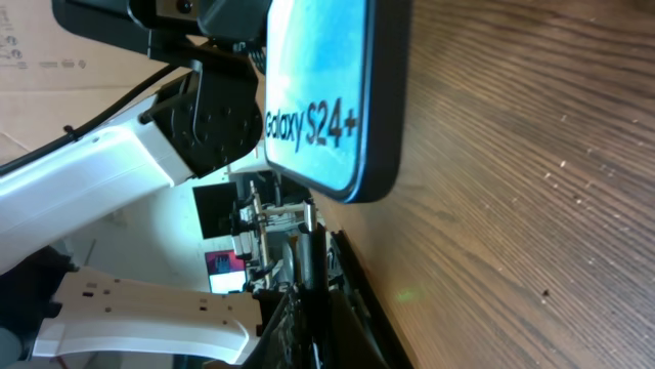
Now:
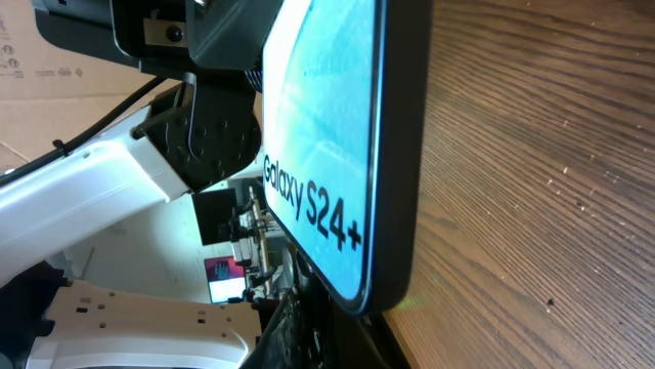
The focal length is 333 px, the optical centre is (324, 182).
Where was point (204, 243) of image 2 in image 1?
[204, 237]
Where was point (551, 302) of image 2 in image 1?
[546, 293]
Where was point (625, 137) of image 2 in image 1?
[621, 132]
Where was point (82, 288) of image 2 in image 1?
[88, 274]
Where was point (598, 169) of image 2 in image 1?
[594, 163]
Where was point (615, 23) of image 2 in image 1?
[614, 19]
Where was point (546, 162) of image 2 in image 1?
[544, 156]
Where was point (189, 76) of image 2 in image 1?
[195, 63]
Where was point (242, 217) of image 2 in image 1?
[242, 211]
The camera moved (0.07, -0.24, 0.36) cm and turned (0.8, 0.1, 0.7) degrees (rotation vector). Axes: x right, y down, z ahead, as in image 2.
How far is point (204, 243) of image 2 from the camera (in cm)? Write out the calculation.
Match in image 1: (204, 237)
Lens distortion: small
Corrected for the turn = (204, 237) rotated by (-0.8, -0.1, -0.7) degrees = (204, 243)
Shift in x = 204 − 204 = 0 px, too small to triangulate
Estimated depth ≈ 276.9 cm
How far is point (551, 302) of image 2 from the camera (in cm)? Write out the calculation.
Match in image 1: (546, 293)
Lens distortion: small
Corrected for the turn = (546, 293) rotated by (-0.8, -0.1, -0.7) degrees = (548, 295)
Shift in y = 295 − 302 = -7 px, too small to triangulate
Estimated depth ≈ 17.8 cm
